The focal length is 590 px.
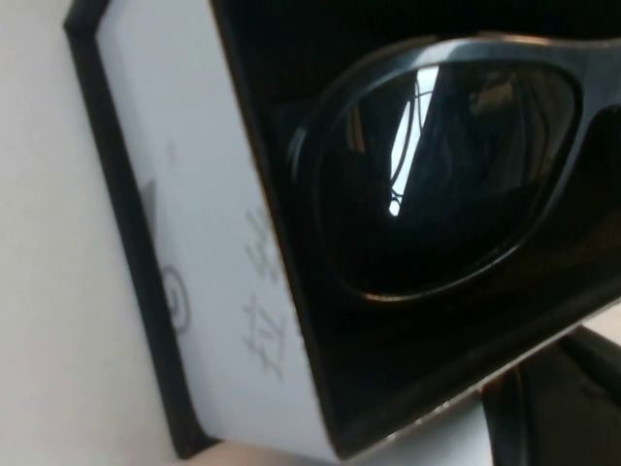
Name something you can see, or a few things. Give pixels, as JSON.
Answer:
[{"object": "glasses", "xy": [441, 185]}]

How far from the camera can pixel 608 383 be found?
87 millimetres

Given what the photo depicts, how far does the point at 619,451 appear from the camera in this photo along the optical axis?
0.069m

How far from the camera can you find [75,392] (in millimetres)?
80

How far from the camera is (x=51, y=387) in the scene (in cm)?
7.9

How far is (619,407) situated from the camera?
81 millimetres

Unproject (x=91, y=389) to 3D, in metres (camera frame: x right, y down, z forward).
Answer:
(-0.030, 0.020, 0.081)

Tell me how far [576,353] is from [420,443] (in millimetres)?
34

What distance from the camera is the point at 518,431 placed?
0.076 metres

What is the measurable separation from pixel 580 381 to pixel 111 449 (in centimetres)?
6.8

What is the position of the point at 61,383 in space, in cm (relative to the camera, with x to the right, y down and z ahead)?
(-3.3, 1.8, 8.0)

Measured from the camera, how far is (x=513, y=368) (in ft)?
0.298

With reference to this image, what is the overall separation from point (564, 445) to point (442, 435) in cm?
4.5

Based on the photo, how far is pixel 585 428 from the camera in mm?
75
